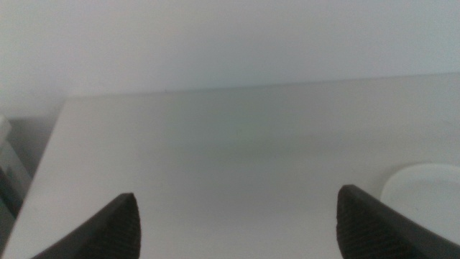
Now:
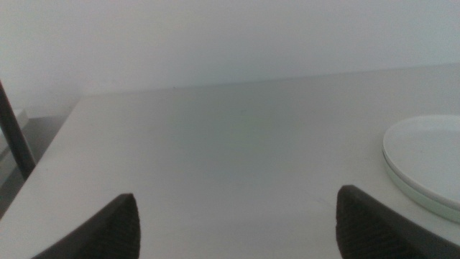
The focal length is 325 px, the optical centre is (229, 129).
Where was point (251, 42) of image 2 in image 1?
[250, 50]
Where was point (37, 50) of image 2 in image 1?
[15, 53]
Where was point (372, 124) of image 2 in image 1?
[370, 157]
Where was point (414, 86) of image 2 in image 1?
[415, 103]
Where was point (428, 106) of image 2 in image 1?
[428, 133]
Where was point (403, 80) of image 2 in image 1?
[405, 93]
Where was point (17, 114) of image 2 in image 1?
out of view
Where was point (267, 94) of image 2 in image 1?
[264, 106]
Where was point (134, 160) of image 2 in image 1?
hidden
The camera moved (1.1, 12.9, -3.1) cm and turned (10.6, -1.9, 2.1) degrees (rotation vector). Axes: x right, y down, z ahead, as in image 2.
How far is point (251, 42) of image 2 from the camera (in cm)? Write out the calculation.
In image 1: (250, 50)
Lens distortion: small
With the camera's turn undone = (250, 50) rotated by (-10.6, 1.9, -2.1) degrees = (258, 111)
Disparity in y = 111 - 42 = 69 px
Pixels from centre = 111 - 129 = -18 px
Depth = (focal length * move down - pixels from centre * move ahead) / disparity = (325 * 12.9 - (-18) * (-3.1)) / 69 = (4192.5 - 55.8) / 69 = 4136.7 / 69 = 60.0 cm
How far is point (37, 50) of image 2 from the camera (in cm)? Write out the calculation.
In image 1: (15, 53)
Lens distortion: small
With the camera's turn undone = (15, 53) rotated by (-10.6, 1.9, -2.1) degrees = (33, 123)
Disparity in y = 123 - 50 = 73 px
Pixels from centre = 123 - 129 = -6 px
Depth = (focal length * move down - pixels from centre * move ahead) / disparity = (325 * 12.9 - (-6) * (-3.1)) / 73 = (4192.5 - 18.6) / 73 = 4173.9 / 73 = 57.2 cm
